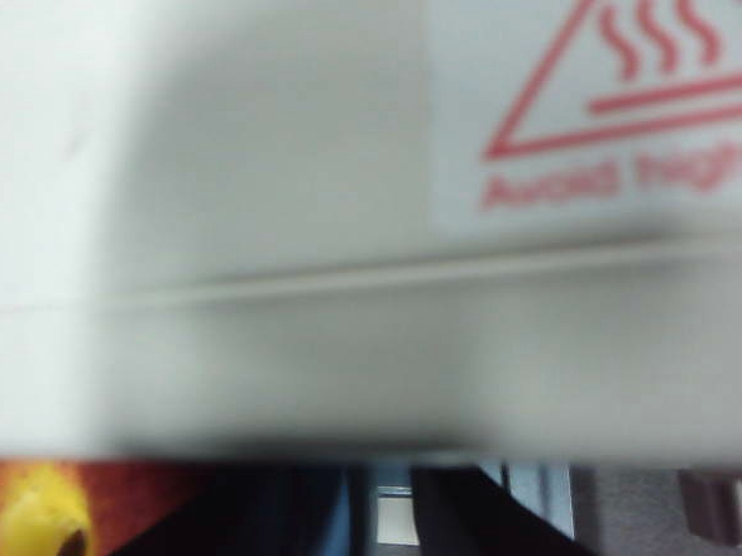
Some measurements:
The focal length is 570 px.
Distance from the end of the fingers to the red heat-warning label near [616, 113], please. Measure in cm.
7.9
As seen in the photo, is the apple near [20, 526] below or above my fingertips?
below
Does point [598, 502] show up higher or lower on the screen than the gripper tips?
lower
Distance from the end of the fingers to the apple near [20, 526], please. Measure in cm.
6.6
